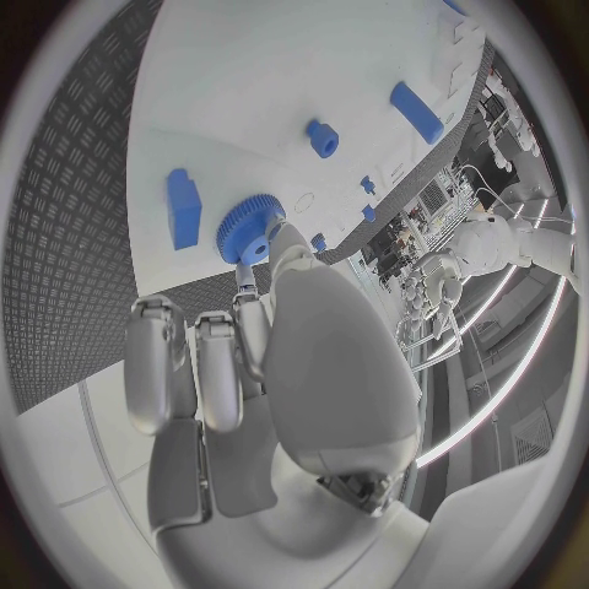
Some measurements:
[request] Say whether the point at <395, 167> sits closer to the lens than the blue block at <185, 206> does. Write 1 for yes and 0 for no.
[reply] 0
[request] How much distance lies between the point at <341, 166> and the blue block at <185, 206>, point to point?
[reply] Roughly 13.7 cm in a straight line.
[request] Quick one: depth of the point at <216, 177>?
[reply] Roughly 7.5 cm.
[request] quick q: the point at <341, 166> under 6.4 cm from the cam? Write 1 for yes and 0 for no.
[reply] 0
